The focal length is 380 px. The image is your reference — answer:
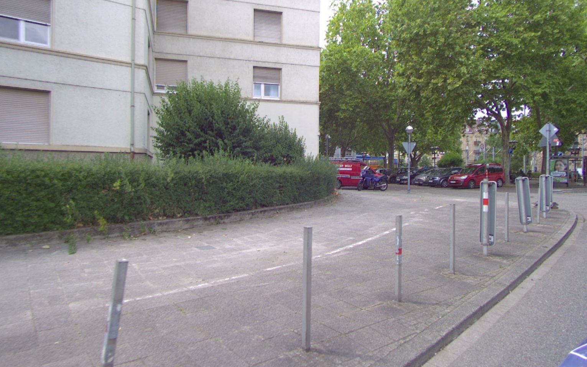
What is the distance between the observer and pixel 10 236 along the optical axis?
567 cm

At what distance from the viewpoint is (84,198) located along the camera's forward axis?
670cm

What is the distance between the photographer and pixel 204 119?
35.5ft

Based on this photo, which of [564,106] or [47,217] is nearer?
[47,217]

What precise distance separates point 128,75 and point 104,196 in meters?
8.01

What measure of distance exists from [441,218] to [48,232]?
8.97 meters

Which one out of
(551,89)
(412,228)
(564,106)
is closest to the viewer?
(412,228)

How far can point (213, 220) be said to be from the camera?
8583mm

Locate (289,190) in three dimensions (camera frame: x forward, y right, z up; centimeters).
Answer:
(1123, -13, -18)

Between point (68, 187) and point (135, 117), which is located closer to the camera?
point (68, 187)

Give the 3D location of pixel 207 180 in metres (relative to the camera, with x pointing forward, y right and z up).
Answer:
(8.45, -1.94, 0.07)

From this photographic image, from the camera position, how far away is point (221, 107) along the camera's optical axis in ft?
36.7

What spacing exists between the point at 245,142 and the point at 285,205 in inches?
83.5

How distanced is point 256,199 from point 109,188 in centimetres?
417

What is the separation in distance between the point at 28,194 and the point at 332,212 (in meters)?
7.24

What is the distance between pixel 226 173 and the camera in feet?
29.4

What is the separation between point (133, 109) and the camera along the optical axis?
1339 cm

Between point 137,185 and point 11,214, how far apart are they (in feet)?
6.72

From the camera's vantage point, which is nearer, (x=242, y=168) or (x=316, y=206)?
(x=242, y=168)

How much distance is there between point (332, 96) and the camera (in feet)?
130

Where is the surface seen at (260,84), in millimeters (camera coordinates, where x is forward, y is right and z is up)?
(20863, -1869, 5301)

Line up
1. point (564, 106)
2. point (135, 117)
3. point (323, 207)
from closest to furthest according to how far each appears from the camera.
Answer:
point (323, 207), point (135, 117), point (564, 106)

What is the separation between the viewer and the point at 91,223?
21.8 ft
